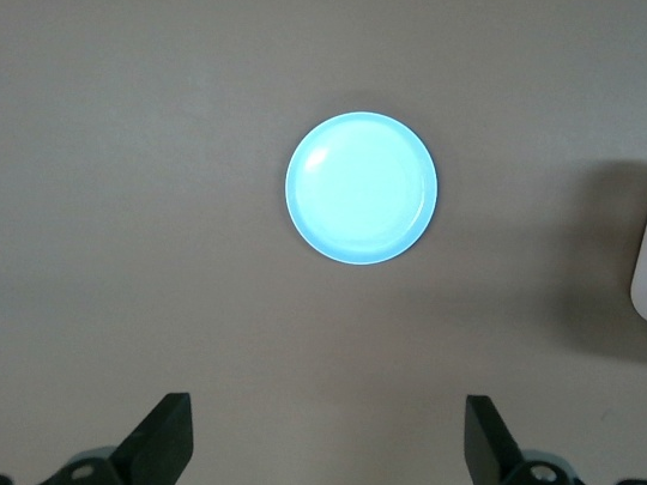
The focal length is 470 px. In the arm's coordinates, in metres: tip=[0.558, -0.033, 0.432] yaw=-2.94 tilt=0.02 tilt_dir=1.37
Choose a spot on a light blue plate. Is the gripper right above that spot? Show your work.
Light blue plate: at (362, 187)
Where the gripper would land: (352, 259)
Gap right in the picture ≈ 0.014 m
Gap up in the picture ≈ 0.090 m
Picture right, in the arm's axes = (cos(yaw), sin(yaw)) = (cos(-2.94), sin(-2.94)) = (-0.980, -0.200)
Picture up, in the arm's axes = (-sin(yaw), cos(yaw)) = (0.200, -0.980)
Move = gap right * picture right + gap up * picture up = 0.014 * (-0.980, -0.200) + 0.090 * (0.200, -0.980) = (0.004, -0.091) m
New position = tip + move = (0.558, -0.033) + (0.004, -0.091) = (0.562, -0.124) m
Distance to move = sqrt(0.004^2 + (-0.091)^2) = 0.091 m
Lined up (within 0.02 m)? 0.091 >= 0.02, so no
